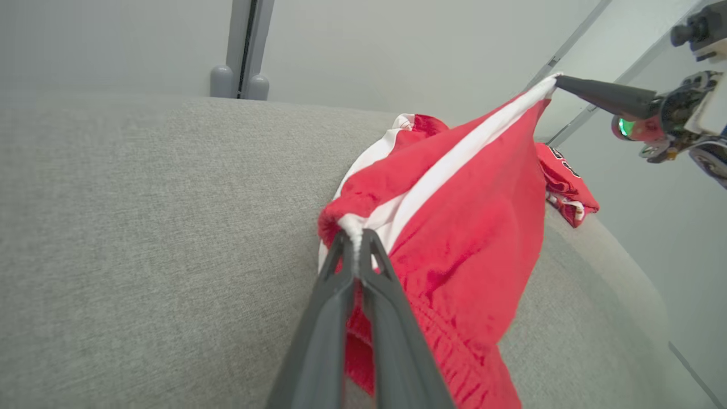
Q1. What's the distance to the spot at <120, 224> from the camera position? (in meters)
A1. 0.145

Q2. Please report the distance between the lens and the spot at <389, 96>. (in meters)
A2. 0.770

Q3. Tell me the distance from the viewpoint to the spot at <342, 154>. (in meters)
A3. 0.270

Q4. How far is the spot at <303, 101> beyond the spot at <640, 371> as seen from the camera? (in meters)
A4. 0.373

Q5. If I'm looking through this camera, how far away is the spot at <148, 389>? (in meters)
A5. 0.110

